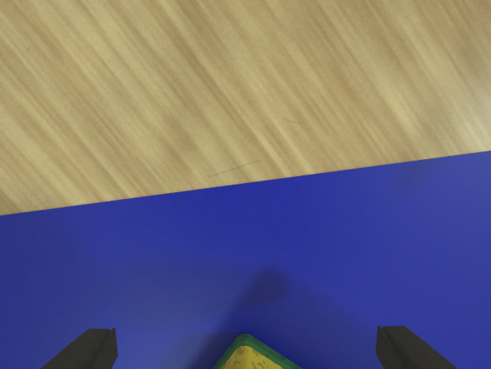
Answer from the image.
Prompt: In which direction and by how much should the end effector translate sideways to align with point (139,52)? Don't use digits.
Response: Left by three centimetres.

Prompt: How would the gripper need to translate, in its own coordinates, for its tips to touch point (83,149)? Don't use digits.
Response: Left by six centimetres, up by five centimetres, forward by four centimetres.

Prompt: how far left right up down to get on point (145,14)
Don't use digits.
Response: Left by three centimetres, up by nine centimetres.

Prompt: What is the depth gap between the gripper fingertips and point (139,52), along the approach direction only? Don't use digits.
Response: Four centimetres.

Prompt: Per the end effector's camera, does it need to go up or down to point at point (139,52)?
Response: Up.

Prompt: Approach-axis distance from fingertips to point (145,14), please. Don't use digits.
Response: Four centimetres.

